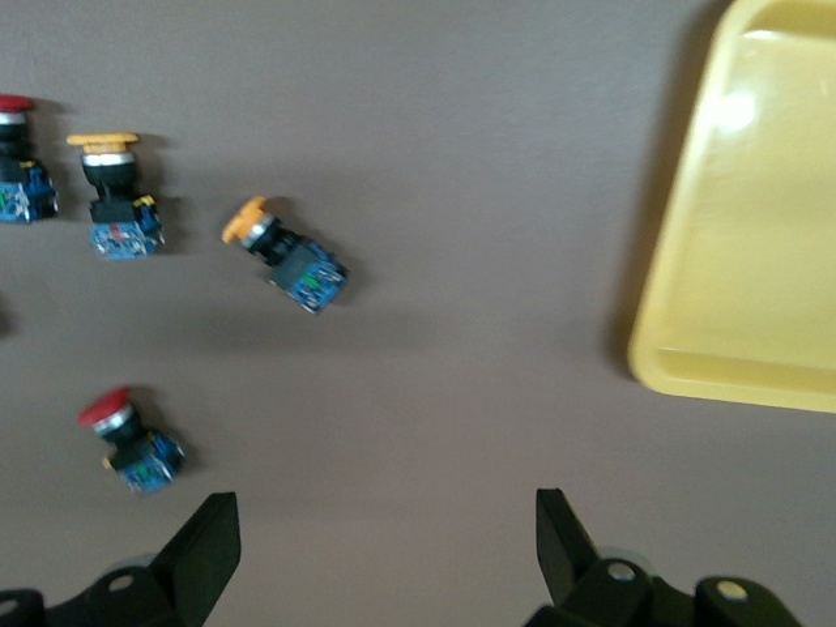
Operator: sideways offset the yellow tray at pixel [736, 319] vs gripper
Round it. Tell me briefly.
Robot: Maybe 25 cm to the right.
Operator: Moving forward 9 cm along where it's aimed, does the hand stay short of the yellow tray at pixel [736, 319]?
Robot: yes
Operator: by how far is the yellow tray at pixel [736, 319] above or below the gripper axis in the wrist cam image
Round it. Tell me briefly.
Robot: A correction of 3 cm up.
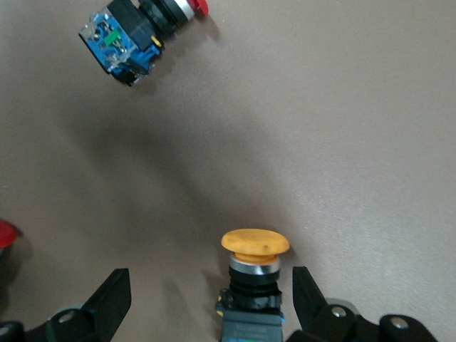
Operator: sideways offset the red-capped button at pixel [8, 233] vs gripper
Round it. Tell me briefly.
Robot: Maybe 14 cm to the left.
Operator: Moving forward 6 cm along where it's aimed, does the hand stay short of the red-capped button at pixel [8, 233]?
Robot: no
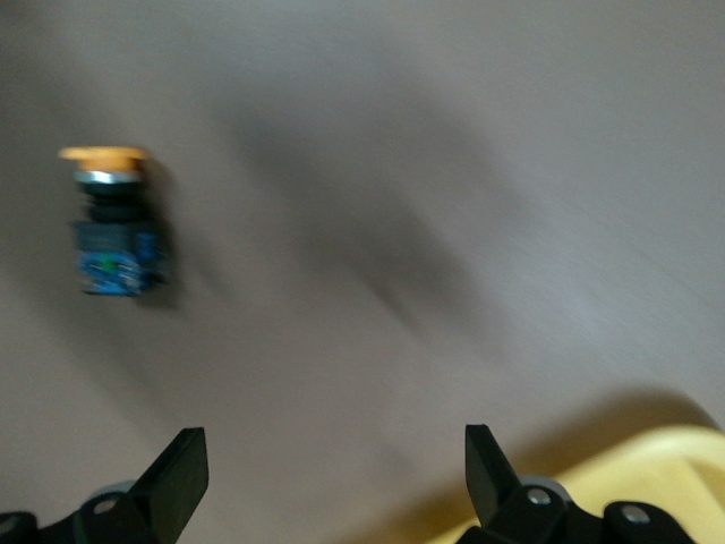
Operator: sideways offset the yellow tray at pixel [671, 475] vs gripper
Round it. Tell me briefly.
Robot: Maybe 17 cm to the right.
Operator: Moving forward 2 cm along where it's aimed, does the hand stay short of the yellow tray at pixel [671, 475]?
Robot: yes
